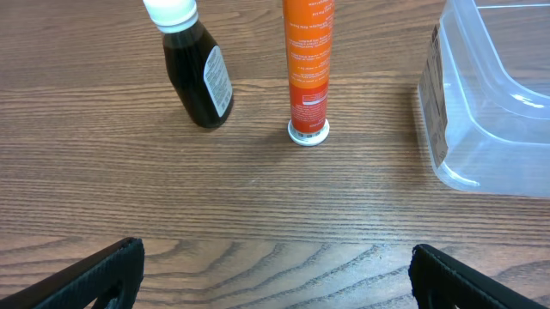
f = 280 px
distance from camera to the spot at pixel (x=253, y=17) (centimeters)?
Somewhere near 34 centimeters.

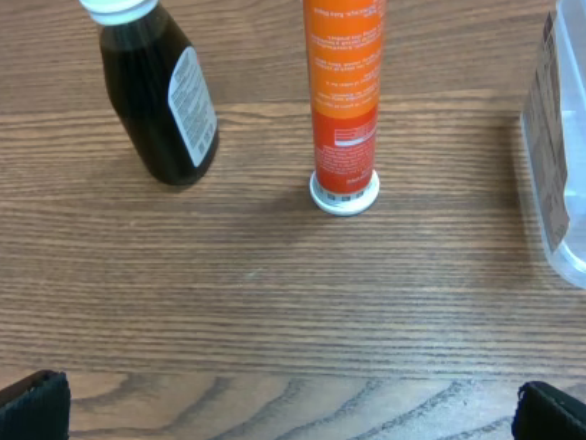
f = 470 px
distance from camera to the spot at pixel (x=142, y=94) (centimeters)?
Somewhere near 20 centimeters.

